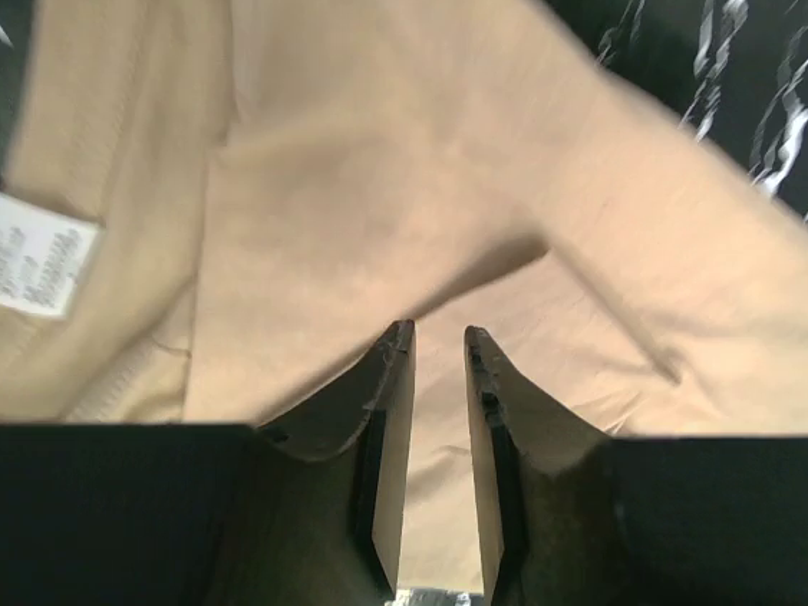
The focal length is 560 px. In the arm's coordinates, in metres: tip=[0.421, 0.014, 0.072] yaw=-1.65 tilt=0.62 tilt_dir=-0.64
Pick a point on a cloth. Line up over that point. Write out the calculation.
Cloth: pixel (322, 132)
Where the gripper would land: (390, 276)
Offset right in the image ≈ -0.021 m
Offset up in the image ≈ 0.048 m
Image right, in the arm's axes = (cos(yaw), sin(yaw)) = (cos(-1.65), sin(-1.65)) = (-0.079, -0.997)
Image up, in the arm's axes = (-sin(yaw), cos(yaw)) = (0.997, -0.079)
Move = offset right × image right + offset up × image up = -0.021 × (-0.079, -0.997) + 0.048 × (0.997, -0.079) = (0.050, 0.017) m
New position = tip + move = (0.421, 0.014) + (0.050, 0.017) = (0.471, 0.031) m
Distance to move = √(0.050² + 0.017²) = 0.053 m
Lined up before the move (within 0.02 m)? 0.053 ≥ 0.02, so no
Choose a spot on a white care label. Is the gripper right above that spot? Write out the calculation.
White care label: pixel (38, 247)
Where the gripper would land: (390, 276)
Offset right in the image ≈ -0.102 m
Offset up in the image ≈ 0.019 m
Image right, in the arm's axes = (cos(yaw), sin(yaw)) = (cos(-1.65), sin(-1.65)) = (-0.079, -0.997)
Image up, in the arm's axes = (-sin(yaw), cos(yaw)) = (0.997, -0.079)
Move = offset right × image right + offset up × image up = -0.102 × (-0.079, -0.997) + 0.019 × (0.997, -0.079) = (0.027, 0.100) m
New position = tip + move = (0.421, 0.014) + (0.027, 0.100) = (0.448, 0.114) m
Distance to move = √(0.027² + 0.100²) = 0.104 m
Lined up (within 0.02 m)? 0.104 ≥ 0.02, so no
